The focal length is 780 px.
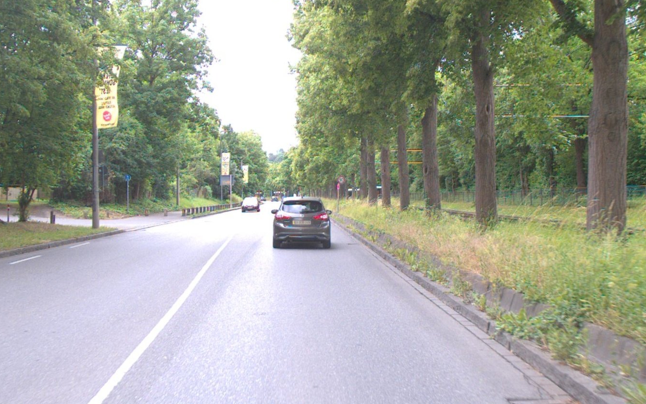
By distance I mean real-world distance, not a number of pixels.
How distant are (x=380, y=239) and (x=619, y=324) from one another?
61.5ft

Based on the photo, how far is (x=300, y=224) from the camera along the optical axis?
2271cm

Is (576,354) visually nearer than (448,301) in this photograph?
Yes

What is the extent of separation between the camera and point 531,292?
897 cm

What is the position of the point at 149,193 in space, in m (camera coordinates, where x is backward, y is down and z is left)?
(-70.97, -0.72, 15.91)

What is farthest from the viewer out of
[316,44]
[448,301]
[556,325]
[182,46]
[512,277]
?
[182,46]

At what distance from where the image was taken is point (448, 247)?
13930mm

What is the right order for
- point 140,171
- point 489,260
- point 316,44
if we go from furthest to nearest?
point 140,171, point 316,44, point 489,260

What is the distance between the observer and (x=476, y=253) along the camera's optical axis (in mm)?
12520

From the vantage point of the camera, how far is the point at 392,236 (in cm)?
2301

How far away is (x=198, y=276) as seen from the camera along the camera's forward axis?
14.9m

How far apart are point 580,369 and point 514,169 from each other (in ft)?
214

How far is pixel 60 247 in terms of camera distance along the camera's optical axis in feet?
82.6

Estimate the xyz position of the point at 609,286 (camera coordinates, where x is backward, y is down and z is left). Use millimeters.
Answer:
(-7354, 758, -2702)

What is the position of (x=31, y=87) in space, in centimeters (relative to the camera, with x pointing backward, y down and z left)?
(-2303, -324, 868)

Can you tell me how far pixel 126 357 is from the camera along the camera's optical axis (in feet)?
24.5

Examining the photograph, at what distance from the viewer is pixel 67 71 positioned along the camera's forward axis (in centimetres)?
2174

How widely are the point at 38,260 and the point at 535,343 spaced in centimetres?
1498

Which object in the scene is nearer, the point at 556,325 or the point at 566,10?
the point at 556,325

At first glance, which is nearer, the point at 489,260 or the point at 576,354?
the point at 576,354

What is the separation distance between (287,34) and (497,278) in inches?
837

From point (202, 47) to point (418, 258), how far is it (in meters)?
48.0

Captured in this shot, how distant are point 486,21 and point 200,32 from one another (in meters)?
44.4
